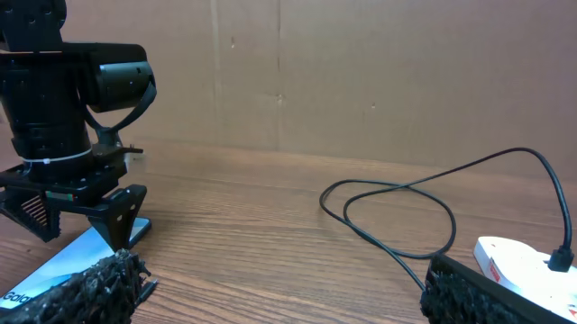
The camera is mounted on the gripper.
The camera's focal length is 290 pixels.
**Question:** How far does the phone at [88, 248] sit to either side of the jaws?
**Answer:** 9.6 inches left

**Question:** How close are the fingertips to the plug at [562, 256], distance-wise?
**Answer:** 13.1 inches

**Question:** What's the approach-axis offset to the phone at [88, 248] from the fingertips?
**Answer:** 8.1 inches

